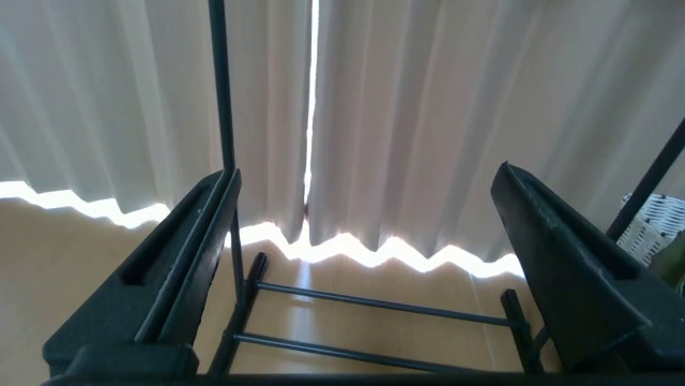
From the lens, the surface at (67, 104) is about 1.036m away.
From the lens, the surface at (52, 279) is about 0.902m away.
From the lens, the surface at (609, 119) is about 0.835m away.
From the lens, the surface at (338, 36) is about 0.827m away.
